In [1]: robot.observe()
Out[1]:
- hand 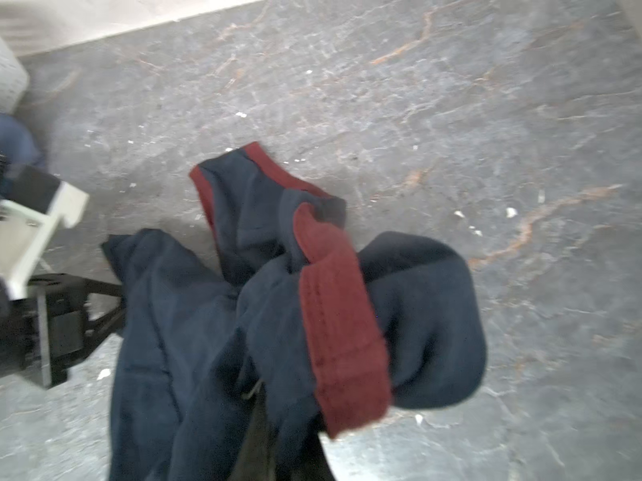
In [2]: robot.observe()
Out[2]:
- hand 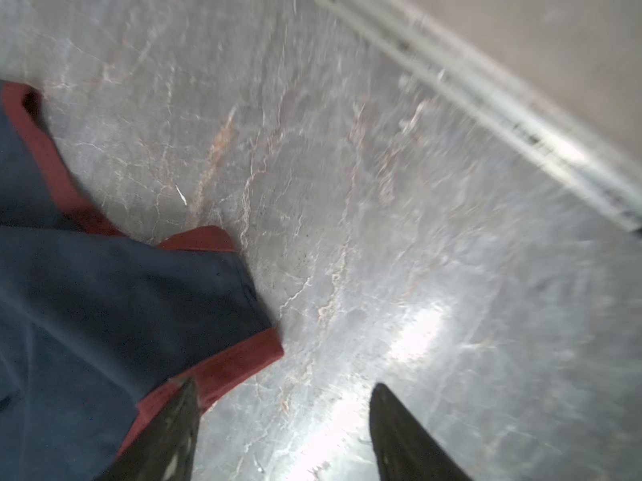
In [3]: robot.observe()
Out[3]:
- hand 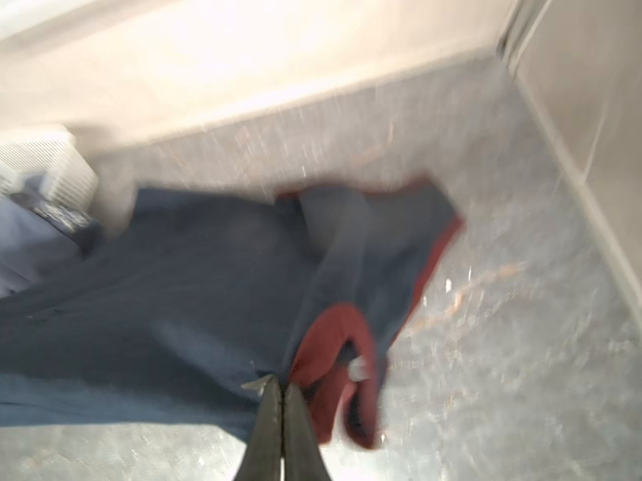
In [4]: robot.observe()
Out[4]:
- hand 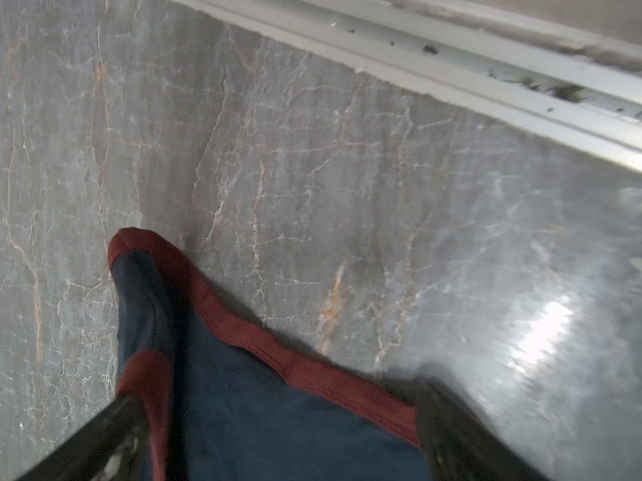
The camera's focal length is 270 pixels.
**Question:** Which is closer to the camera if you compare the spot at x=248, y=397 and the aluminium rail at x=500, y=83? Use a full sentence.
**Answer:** Between the spot at x=248, y=397 and the aluminium rail at x=500, y=83, the lens is nearest to the aluminium rail at x=500, y=83.

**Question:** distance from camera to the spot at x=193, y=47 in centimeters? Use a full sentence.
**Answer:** From the lens, the spot at x=193, y=47 is about 14.9 cm away.

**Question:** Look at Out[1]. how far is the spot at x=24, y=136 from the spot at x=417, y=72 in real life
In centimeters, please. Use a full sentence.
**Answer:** A straight line from the spot at x=417, y=72 to the spot at x=24, y=136 would be 54.2 cm long.

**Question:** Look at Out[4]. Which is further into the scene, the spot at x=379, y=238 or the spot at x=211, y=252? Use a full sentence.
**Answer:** Measured from the camera, the farther of the spot at x=379, y=238 and the spot at x=211, y=252 is the spot at x=211, y=252.

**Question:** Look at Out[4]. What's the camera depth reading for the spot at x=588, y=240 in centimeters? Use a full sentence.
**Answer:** The camera depth at the spot at x=588, y=240 is 12.3 cm.

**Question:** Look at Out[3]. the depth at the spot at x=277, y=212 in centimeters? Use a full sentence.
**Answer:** Judging by eye, the spot at x=277, y=212 is 44.9 cm from the camera.

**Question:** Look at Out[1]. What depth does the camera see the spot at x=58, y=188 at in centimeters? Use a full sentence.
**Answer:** The distance from the camera to the spot at x=58, y=188 is 18.5 cm.

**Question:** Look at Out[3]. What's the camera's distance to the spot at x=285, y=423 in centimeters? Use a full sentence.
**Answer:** Seen from the camera, the spot at x=285, y=423 lies at a depth of 7.2 cm.

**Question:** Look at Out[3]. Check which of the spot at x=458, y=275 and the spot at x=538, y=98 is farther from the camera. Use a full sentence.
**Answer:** Seen from the camera, of the spot at x=458, y=275 and the spot at x=538, y=98 the further one is the spot at x=538, y=98.

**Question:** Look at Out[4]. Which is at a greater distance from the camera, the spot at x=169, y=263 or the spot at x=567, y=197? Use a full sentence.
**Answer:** Depth comparison of the spot at x=169, y=263 and the spot at x=567, y=197: the farther is the spot at x=169, y=263.

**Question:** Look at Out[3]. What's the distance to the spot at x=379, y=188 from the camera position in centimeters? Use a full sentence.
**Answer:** The spot at x=379, y=188 has a depth from the camera of 47.4 cm.

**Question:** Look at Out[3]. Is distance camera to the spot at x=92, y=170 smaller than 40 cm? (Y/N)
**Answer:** N

